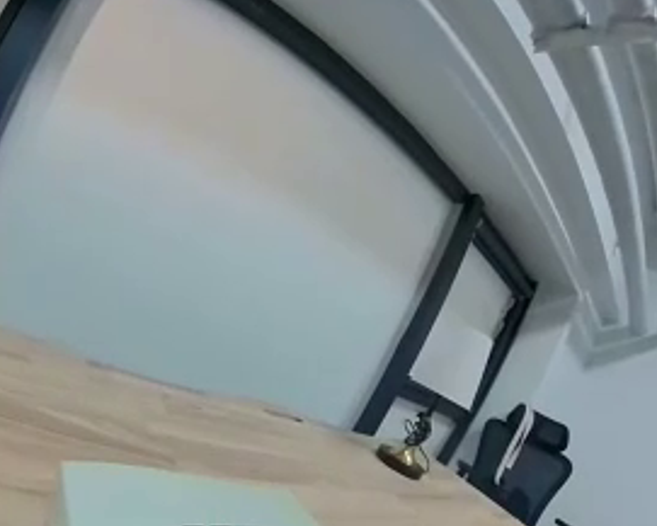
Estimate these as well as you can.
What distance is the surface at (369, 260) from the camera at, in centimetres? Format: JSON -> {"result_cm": 139.4}
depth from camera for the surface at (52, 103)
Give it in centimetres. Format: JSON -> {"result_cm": 71.7}
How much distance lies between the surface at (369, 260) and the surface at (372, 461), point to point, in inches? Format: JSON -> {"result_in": 30.3}
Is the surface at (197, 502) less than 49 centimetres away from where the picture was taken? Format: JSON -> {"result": true}
